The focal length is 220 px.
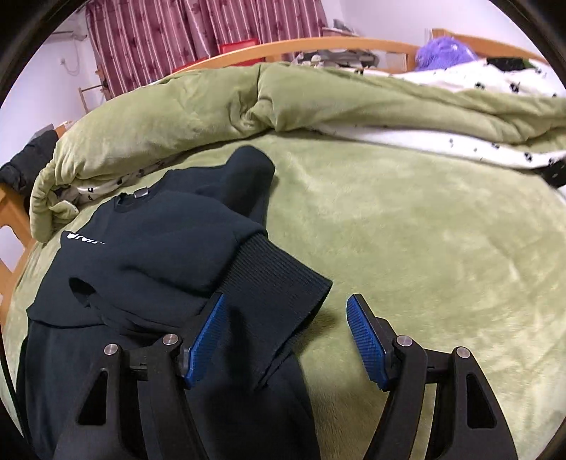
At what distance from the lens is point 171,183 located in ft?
1.155

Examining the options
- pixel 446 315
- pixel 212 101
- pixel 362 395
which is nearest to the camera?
pixel 362 395

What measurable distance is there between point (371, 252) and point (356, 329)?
100 mm

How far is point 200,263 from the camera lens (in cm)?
13.4

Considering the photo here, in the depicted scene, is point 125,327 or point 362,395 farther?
point 125,327

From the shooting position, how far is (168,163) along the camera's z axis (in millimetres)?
443

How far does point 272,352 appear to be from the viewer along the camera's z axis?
0.421 ft

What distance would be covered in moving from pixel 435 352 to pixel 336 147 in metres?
0.350

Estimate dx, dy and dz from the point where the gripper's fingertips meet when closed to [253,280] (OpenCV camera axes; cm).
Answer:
(-2.3, -1.2, 0.7)

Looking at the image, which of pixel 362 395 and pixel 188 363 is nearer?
pixel 188 363

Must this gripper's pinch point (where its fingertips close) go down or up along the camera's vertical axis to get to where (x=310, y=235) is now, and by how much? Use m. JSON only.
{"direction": "up", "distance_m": 0.043}

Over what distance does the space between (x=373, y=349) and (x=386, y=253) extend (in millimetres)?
123

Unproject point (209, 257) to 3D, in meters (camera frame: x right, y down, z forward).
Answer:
(-0.050, 0.010, 0.134)

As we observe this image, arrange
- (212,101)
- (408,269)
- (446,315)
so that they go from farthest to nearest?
(212,101) > (408,269) > (446,315)

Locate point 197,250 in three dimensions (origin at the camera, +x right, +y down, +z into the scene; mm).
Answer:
(-60, 6, 136)

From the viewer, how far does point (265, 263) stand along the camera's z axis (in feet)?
0.444

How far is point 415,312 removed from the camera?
13.9 cm

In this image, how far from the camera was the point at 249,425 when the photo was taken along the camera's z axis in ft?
0.322

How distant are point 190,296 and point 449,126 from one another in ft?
1.506

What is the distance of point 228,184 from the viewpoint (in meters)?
0.220

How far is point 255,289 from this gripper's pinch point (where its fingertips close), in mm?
23

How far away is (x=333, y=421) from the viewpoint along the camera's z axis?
0.327 ft

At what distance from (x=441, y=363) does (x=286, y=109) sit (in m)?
0.432

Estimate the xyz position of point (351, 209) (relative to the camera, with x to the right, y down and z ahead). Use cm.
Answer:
(7.0, -3.5, 23.0)

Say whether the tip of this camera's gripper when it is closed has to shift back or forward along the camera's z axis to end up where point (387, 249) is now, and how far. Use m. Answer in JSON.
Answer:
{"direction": "forward", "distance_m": 0.055}

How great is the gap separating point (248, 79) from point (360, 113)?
0.903 ft

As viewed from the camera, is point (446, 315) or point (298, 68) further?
point (298, 68)
